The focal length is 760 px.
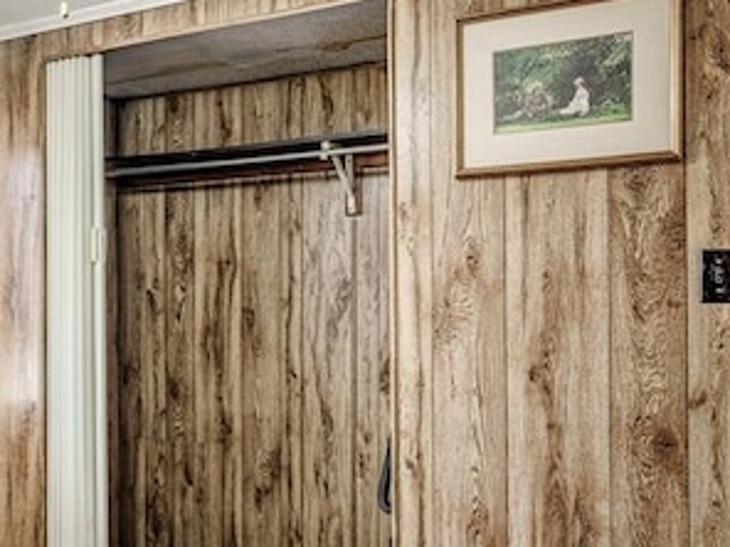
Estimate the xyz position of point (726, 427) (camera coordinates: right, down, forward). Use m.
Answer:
(0.85, 0.38, 1.92)

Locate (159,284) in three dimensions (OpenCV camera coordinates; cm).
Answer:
(-100, 6, 356)

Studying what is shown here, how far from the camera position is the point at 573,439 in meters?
2.02

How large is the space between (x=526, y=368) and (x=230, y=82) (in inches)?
80.8

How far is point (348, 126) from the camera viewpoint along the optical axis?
329 centimetres

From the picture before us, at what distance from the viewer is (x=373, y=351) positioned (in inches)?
127

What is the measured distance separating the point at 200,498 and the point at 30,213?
156cm

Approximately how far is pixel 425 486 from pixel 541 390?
1.39ft

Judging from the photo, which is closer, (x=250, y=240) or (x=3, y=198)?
(x=3, y=198)

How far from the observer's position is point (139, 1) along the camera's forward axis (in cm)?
260

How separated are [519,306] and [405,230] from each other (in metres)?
0.38

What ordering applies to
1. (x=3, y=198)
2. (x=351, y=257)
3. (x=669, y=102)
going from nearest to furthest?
(x=669, y=102), (x=3, y=198), (x=351, y=257)

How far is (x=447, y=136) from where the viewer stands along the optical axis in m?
2.18

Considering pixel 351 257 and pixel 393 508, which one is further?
pixel 351 257

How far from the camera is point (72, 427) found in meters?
2.62

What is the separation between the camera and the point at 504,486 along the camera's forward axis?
2.06 meters

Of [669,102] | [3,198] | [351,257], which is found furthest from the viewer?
[351,257]

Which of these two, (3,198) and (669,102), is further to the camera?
(3,198)

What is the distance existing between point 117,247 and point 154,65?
0.95 metres

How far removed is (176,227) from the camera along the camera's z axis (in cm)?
353

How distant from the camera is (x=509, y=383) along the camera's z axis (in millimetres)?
2077

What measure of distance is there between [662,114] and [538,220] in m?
0.38

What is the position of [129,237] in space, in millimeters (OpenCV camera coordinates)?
(-1164, -172, 3620)
